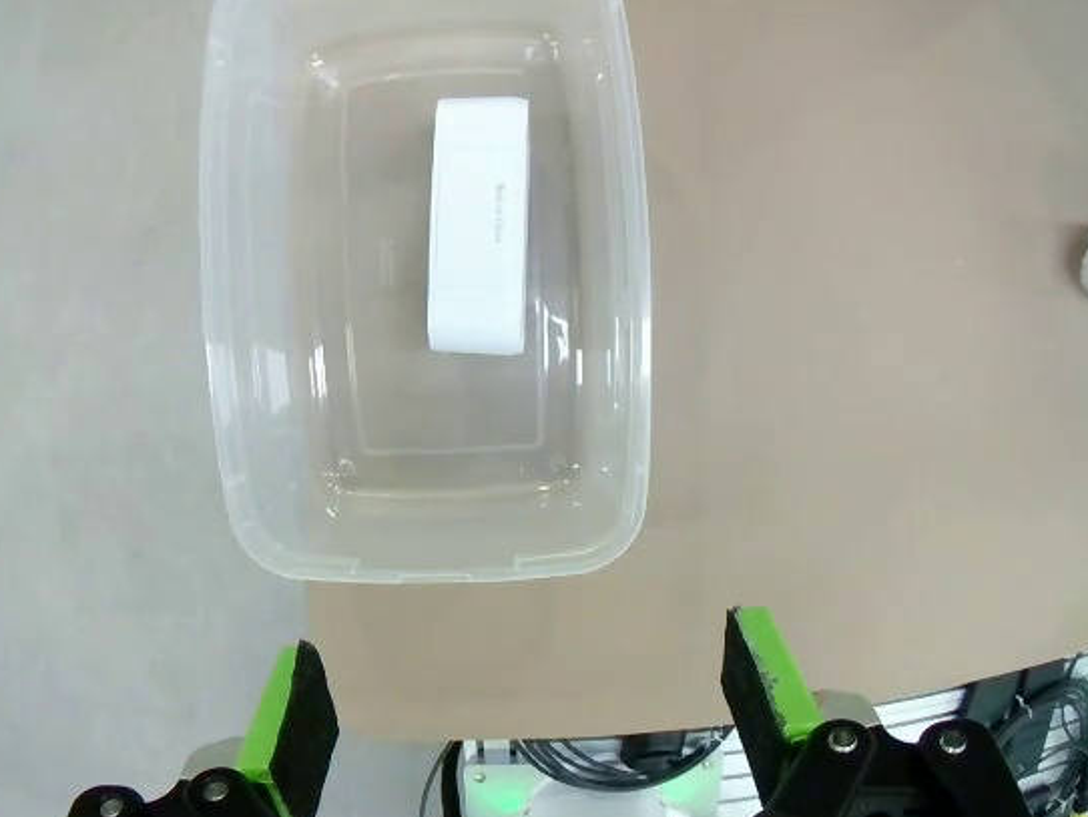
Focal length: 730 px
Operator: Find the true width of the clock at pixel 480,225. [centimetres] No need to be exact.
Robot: Around 5 cm, I'd say.
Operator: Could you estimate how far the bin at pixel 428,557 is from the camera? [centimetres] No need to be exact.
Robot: I'd estimate 36 cm.
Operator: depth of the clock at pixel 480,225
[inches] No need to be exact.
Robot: The depth is 14 in.
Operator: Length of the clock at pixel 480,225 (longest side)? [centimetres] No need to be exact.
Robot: 13 cm end to end.
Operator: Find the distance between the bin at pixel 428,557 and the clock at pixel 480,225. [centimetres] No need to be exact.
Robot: Around 17 cm, point to point.
